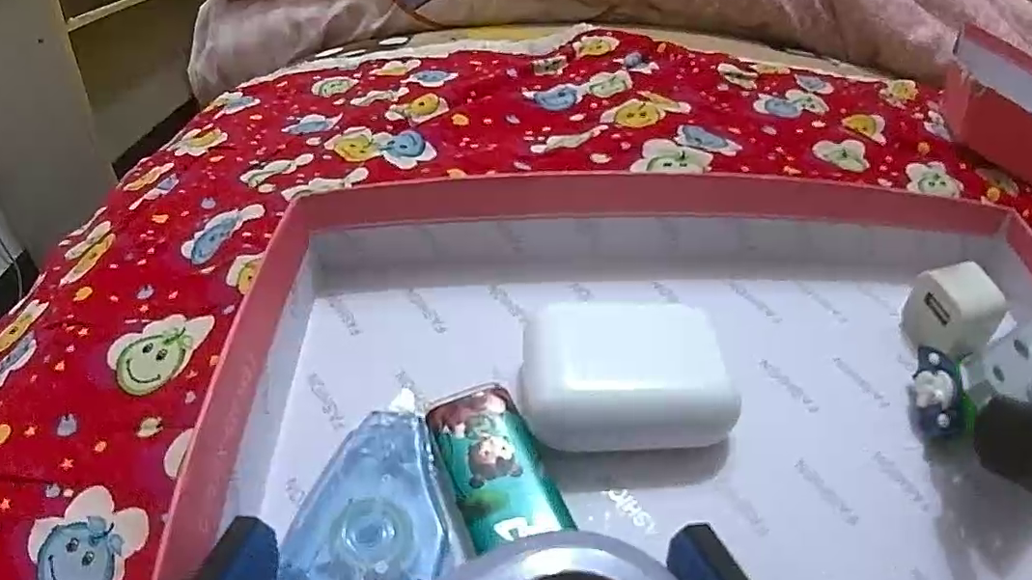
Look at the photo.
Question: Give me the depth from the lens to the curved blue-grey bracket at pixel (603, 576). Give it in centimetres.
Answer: Relative to the camera, the curved blue-grey bracket at pixel (603, 576) sits at a depth of 9.6 centimetres.

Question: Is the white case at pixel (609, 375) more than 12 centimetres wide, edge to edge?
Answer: No.

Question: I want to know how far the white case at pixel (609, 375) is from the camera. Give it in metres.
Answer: From the lens, the white case at pixel (609, 375) is about 0.134 metres away.

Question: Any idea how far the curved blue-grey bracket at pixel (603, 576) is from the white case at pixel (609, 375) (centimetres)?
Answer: Measured in 3D, the distance from the curved blue-grey bracket at pixel (603, 576) to the white case at pixel (609, 375) is 5.2 centimetres.

